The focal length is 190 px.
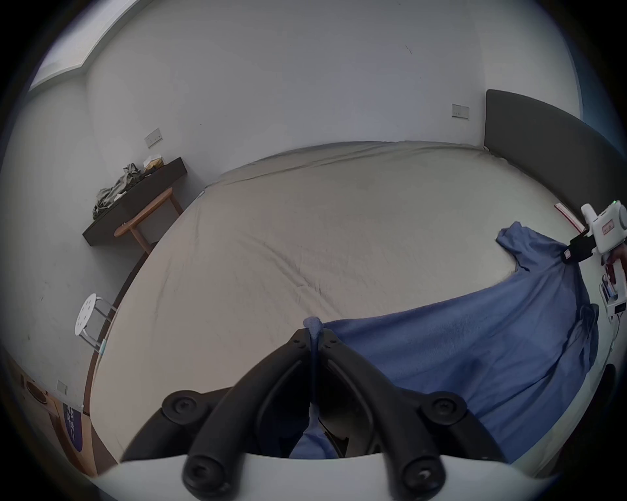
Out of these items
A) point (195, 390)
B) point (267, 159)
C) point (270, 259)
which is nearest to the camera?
point (195, 390)

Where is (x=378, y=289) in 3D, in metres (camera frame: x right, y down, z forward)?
(0.107, 0.063, 0.289)

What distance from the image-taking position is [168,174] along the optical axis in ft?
2.95

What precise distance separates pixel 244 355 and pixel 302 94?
3.966 feet

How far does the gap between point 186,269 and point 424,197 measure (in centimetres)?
69.4

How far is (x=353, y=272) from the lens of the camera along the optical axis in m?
0.33

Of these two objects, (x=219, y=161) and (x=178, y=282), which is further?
(x=219, y=161)

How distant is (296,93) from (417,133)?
2.653 ft

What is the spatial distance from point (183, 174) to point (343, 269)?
1360 mm

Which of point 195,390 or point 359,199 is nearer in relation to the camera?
point 195,390

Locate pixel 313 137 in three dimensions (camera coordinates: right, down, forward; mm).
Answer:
(-2, -701, 1007)

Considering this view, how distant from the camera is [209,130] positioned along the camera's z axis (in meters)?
0.92

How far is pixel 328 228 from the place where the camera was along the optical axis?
432mm

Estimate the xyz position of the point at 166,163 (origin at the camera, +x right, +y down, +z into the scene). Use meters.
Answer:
(-1.117, -0.667, 1.007)

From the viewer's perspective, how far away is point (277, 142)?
1017mm

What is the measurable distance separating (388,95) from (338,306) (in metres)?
1.22

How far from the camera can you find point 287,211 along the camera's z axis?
0.53 meters

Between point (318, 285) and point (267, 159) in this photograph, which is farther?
point (267, 159)

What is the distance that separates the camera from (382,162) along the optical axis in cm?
71.1

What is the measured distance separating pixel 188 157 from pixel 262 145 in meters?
0.57

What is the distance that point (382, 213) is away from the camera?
0.44 metres

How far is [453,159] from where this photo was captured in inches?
27.21

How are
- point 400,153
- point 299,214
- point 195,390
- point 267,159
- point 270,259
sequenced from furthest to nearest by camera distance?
point 267,159 > point 400,153 > point 299,214 > point 270,259 > point 195,390
